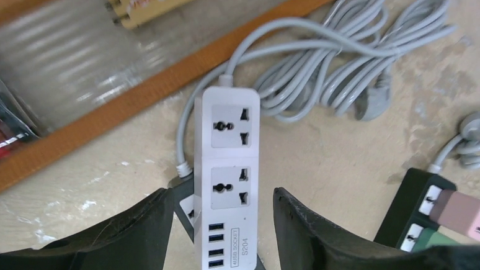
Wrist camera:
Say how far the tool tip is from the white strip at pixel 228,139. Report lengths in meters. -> 0.070 meters.
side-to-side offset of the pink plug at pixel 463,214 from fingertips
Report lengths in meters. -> 0.246 meters right.
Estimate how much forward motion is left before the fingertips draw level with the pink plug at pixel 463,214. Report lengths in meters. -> 0.054 meters.
